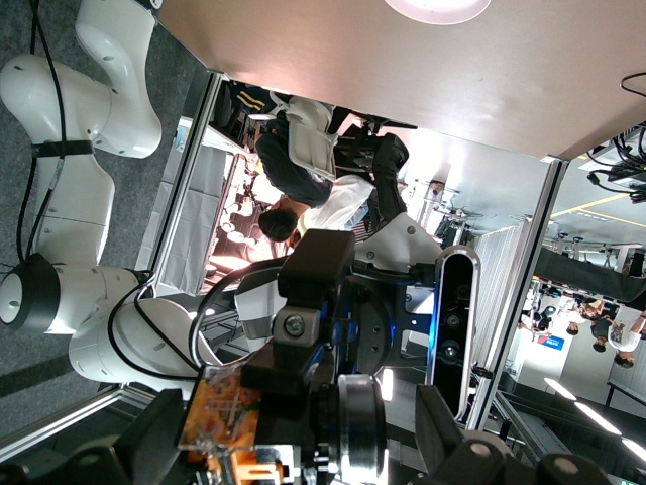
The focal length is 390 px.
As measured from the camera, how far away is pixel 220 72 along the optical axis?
1.372m

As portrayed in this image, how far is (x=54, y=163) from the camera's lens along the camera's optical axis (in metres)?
0.547

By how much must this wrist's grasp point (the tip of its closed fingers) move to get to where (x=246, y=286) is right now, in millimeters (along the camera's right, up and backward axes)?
(-49, 33, -130)

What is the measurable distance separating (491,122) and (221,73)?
91.8 centimetres

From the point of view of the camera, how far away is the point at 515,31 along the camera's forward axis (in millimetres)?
688

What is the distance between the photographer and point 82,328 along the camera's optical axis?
19.37 inches

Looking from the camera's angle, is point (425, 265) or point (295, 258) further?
point (425, 265)

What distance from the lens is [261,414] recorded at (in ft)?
0.481

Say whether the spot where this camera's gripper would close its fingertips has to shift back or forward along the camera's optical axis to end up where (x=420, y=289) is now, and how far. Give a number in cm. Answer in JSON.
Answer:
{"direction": "forward", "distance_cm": 10.9}

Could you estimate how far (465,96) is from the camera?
3.266ft

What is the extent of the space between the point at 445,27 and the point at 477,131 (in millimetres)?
536

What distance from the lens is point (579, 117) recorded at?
0.919m

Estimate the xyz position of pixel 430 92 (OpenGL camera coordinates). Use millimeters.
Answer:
(276, 408, -1029)

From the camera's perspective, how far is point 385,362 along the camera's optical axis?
0.276 m

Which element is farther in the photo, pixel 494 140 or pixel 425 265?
pixel 494 140

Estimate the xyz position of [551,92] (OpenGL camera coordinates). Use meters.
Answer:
(0.495, 0.339, -0.851)

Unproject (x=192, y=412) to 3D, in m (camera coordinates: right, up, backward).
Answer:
(-0.050, -0.062, -0.146)

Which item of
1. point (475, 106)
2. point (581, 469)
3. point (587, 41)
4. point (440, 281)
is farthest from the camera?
point (475, 106)

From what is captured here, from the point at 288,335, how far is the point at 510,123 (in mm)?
1116

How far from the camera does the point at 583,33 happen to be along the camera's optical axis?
0.643 meters

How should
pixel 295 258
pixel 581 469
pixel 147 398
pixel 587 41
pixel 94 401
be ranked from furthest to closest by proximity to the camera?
pixel 147 398 → pixel 94 401 → pixel 587 41 → pixel 295 258 → pixel 581 469

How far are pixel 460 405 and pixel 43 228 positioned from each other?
551mm

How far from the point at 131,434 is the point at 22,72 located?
2.021ft

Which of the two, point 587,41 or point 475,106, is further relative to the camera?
point 475,106

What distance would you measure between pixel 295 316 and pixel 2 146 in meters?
0.930

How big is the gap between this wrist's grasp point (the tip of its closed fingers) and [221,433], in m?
0.037

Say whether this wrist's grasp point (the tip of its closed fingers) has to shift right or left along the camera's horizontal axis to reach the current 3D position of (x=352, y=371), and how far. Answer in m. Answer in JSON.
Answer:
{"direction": "right", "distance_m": 0.028}
